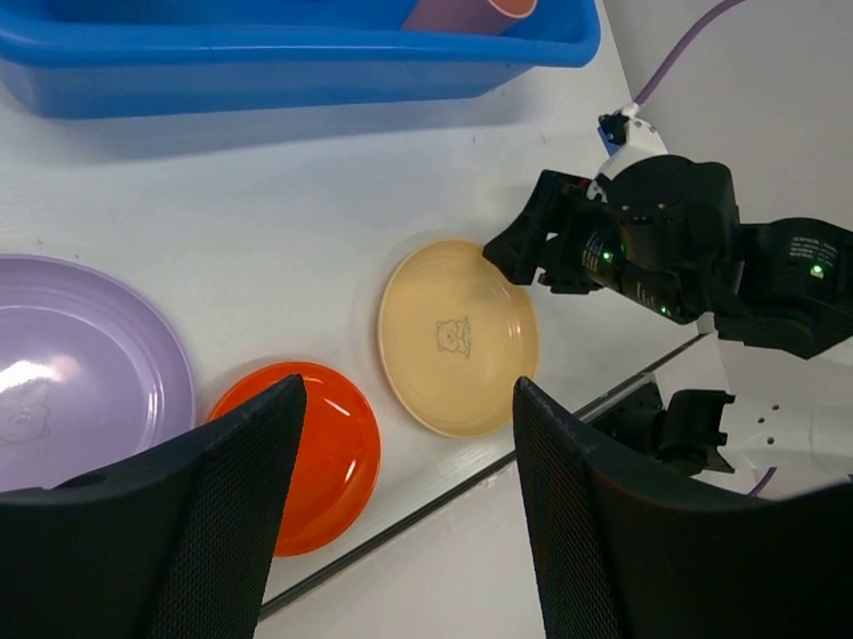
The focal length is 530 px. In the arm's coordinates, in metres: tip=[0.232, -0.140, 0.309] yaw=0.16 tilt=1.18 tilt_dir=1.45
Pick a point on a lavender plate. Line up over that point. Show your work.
Lavender plate: pixel (96, 380)
Where the gripper would land: (193, 413)
Error right in the picture ≈ -0.065 m
Error up in the picture ≈ 0.020 m
Picture right, in the arm's axes = (cos(yaw), sin(yaw)) = (cos(0.16), sin(0.16)) = (0.987, 0.159)
Picture up, in the arm's axes = (-sin(yaw), cos(yaw)) = (-0.159, 0.987)
Move = error right × picture right + error up × picture up = -0.065 × (0.987, 0.159) + 0.020 × (-0.159, 0.987) = (-0.067, 0.009) m
New position = tip + move = (0.232, -0.140) + (-0.067, 0.009) = (0.165, -0.131) m
Length of the move = √((-0.067)² + 0.009²) = 0.068 m
Lined up before moving (within 0.02 m)? 0.068 ≥ 0.02, so no
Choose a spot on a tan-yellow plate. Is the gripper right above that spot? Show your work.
Tan-yellow plate: pixel (457, 326)
Where the gripper would land: (193, 413)
Error right in the picture ≈ 0.248 m
Error up in the picture ≈ 0.097 m
Picture right, in the arm's axes = (cos(yaw), sin(yaw)) = (cos(0.16), sin(0.16)) = (0.987, 0.159)
Picture up, in the arm's axes = (-sin(yaw), cos(yaw)) = (-0.159, 0.987)
Move = error right × picture right + error up × picture up = 0.248 × (0.987, 0.159) + 0.097 × (-0.159, 0.987) = (0.229, 0.135) m
New position = tip + move = (0.232, -0.140) + (0.229, 0.135) = (0.461, -0.005) m
Length of the move = √(0.229² + 0.135²) = 0.266 m
Lined up (within 0.02 m)? 0.266 ≥ 0.02, so no
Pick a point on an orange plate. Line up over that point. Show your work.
Orange plate: pixel (336, 471)
Where the gripper would land: (193, 413)
Error right in the picture ≈ 0.116 m
Error up in the picture ≈ -0.044 m
Picture right, in the arm's axes = (cos(yaw), sin(yaw)) = (cos(0.16), sin(0.16)) = (0.987, 0.159)
Picture up, in the arm's axes = (-sin(yaw), cos(yaw)) = (-0.159, 0.987)
Move = error right × picture right + error up × picture up = 0.116 × (0.987, 0.159) + (-0.044) × (-0.159, 0.987) = (0.121, -0.025) m
New position = tip + move = (0.232, -0.140) + (0.121, -0.025) = (0.353, -0.165) m
Length of the move = √(0.121² + (-0.025)²) = 0.124 m
Lined up before moving (within 0.02 m)? 0.124 ≥ 0.02, so no
